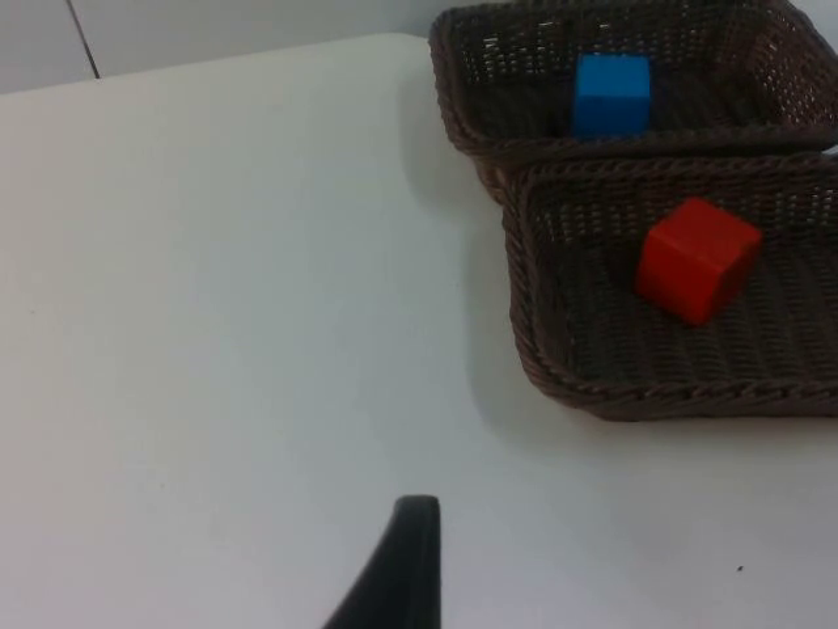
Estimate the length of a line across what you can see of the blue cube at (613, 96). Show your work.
True span ≈ 5.1 cm
Edges: (575, 96), (650, 96)
Apparent span = 650 − 575 = 75 px
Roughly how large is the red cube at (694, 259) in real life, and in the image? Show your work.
True span ≈ 6.7 cm
Edges: (668, 311), (721, 210)
Apparent span = √((721 − 668)² + (311 − 210)²) = 114 px
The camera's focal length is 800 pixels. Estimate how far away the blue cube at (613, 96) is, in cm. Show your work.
Distance from the camera = focal length × true span / apparent span = 800 × 5.1 / 75 = 54.4 cm
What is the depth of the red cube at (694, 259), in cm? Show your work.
Distance from the camera = focal length × true span / apparent span = 800 × 6.7 / 114 = 47.0 cm
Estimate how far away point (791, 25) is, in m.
0.623
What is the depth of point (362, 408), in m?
0.476
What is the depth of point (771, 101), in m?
0.630
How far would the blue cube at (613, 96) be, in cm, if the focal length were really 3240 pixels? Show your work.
Distance from the camera = focal length × true span / apparent span = 3240 × 5.1 / 75 = 220.3 cm
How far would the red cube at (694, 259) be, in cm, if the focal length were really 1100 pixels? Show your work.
Distance from the camera = focal length × true span / apparent span = 1100 × 6.7 / 114 = 64.6 cm
